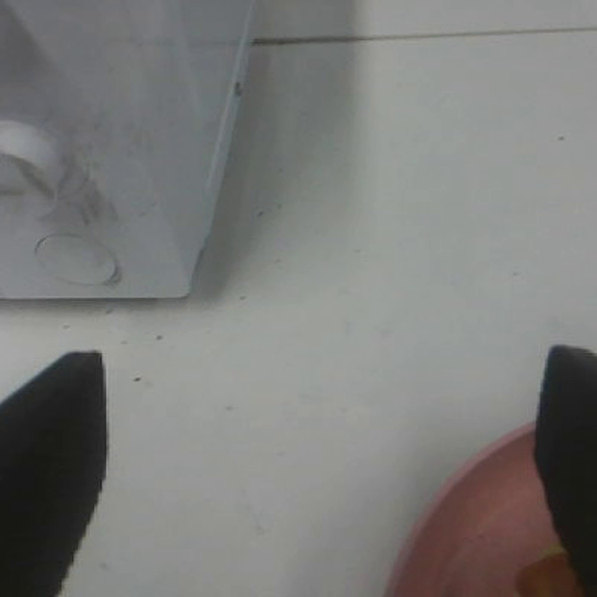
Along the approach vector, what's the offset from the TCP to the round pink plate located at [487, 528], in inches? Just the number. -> 4.4
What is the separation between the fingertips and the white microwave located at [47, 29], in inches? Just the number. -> 7.2
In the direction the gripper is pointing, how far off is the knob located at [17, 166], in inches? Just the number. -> 6.4
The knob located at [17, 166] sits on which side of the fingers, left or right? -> left
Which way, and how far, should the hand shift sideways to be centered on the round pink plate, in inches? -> right by 2.5
